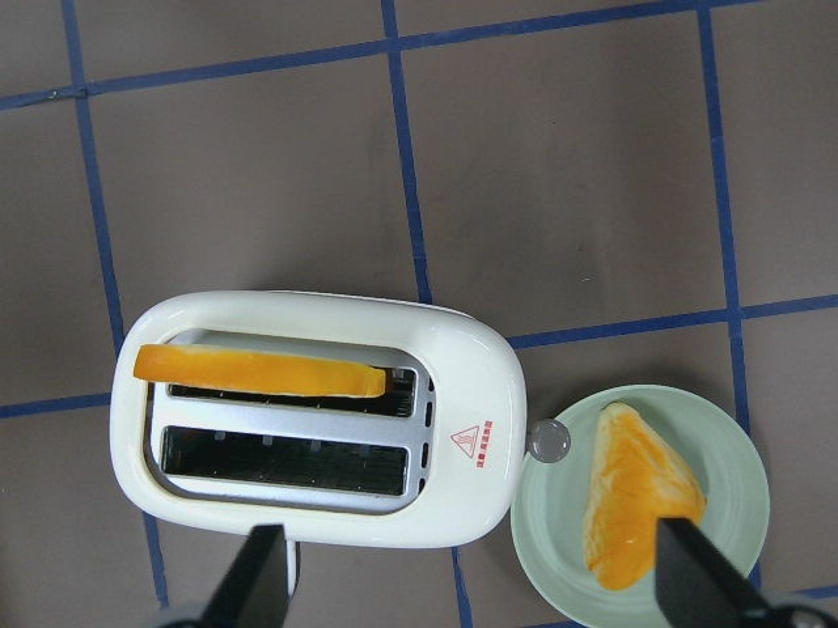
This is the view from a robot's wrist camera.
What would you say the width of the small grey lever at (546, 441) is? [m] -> Approximately 0.023 meters.
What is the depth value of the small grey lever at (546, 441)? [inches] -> Somewhere near 13.2 inches.
